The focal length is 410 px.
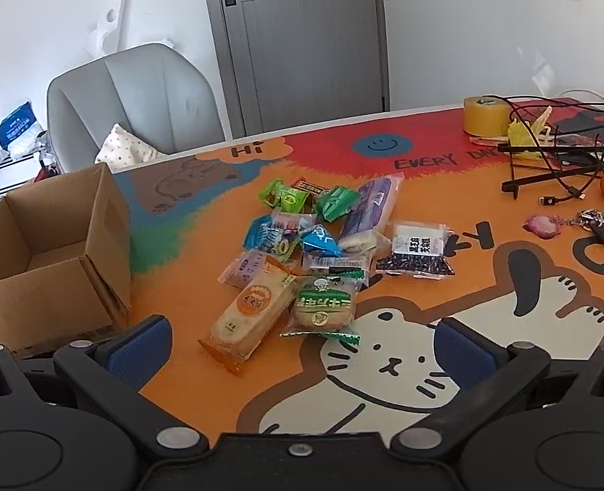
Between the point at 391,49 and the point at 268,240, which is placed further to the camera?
the point at 391,49

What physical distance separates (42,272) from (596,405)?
0.352 m

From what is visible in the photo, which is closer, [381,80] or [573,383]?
[573,383]

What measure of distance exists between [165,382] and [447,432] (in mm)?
302

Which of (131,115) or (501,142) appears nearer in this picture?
(501,142)

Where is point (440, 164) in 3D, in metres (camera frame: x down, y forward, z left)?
(-0.112, 0.545, -0.193)

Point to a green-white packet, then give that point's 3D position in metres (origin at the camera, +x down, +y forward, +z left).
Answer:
(325, 307), at (0.050, 0.332, -0.019)

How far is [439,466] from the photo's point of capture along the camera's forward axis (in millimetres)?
52

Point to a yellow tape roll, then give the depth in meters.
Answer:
(487, 116), 0.578 meters

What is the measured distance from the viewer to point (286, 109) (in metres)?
2.089

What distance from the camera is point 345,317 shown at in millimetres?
324

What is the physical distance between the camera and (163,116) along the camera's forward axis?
1.048 metres

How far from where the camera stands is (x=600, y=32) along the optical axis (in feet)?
2.048

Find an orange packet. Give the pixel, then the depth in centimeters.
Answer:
(253, 315), 32.4 centimeters

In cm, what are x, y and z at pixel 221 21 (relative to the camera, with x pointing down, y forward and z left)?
(-107.1, 174.3, 38.9)

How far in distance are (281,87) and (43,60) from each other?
1.277 meters

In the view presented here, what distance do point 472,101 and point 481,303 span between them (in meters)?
0.405

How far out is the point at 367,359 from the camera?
31.3cm

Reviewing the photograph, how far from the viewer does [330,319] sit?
1.054 feet

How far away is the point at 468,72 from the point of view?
1260 millimetres
